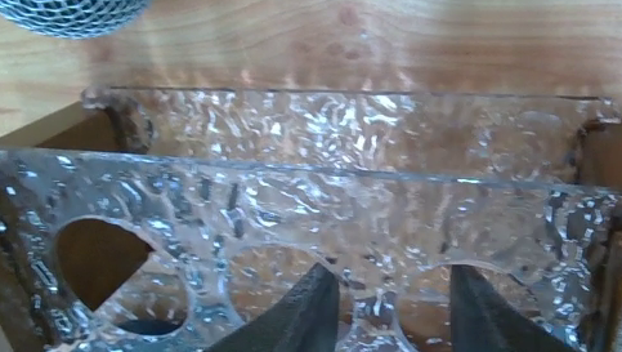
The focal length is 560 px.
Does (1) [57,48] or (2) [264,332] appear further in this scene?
(1) [57,48]

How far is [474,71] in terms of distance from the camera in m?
0.166

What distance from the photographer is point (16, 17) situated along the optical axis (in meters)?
0.157

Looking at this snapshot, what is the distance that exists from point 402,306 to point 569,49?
90mm

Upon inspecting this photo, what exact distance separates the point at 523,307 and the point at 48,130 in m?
0.136

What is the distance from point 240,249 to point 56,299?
55 millimetres

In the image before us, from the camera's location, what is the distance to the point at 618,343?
0.102m

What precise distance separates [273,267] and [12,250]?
0.204ft

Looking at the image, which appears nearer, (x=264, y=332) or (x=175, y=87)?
(x=264, y=332)

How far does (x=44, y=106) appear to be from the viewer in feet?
0.742

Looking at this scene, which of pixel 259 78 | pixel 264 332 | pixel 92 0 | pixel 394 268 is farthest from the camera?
pixel 259 78

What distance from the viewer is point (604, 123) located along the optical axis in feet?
0.506

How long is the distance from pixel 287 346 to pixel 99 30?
4.42 inches

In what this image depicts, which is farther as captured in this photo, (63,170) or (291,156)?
(291,156)

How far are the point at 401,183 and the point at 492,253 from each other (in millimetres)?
24

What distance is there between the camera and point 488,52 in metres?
0.162

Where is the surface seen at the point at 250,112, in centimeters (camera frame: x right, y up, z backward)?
(-2.0, 2.1, -19.6)

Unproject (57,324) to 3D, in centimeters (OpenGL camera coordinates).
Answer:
(-6.6, -3.9, -15.6)

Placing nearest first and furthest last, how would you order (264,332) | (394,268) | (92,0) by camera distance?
1. (264,332)
2. (394,268)
3. (92,0)

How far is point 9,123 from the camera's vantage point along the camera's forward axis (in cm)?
23.5

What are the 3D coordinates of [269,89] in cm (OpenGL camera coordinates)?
(-1.3, 2.8, -19.2)

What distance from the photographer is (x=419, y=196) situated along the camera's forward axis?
0.111 meters

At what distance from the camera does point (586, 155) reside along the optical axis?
14.8 centimetres
